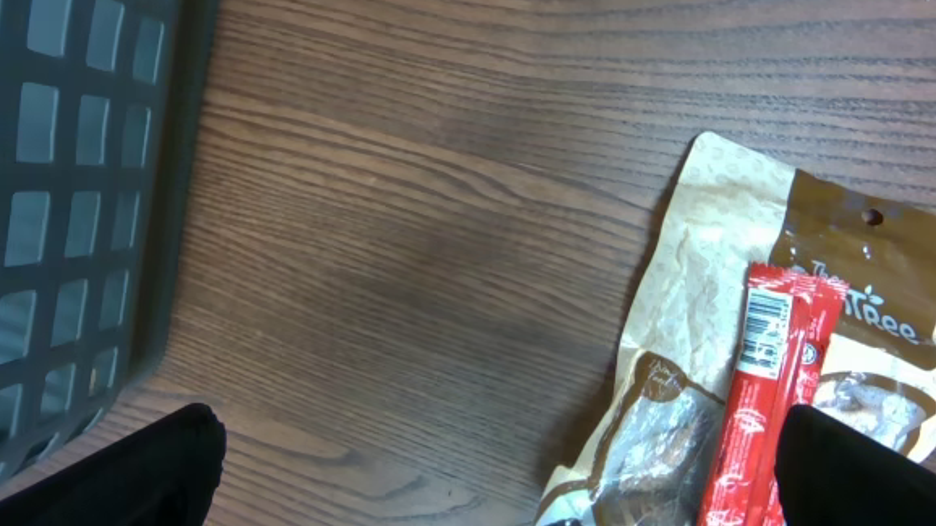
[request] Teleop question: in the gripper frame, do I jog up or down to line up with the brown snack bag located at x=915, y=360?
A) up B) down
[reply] B
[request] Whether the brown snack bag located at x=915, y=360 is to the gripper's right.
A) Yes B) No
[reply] A
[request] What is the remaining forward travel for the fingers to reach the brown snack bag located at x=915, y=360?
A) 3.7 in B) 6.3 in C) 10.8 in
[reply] A
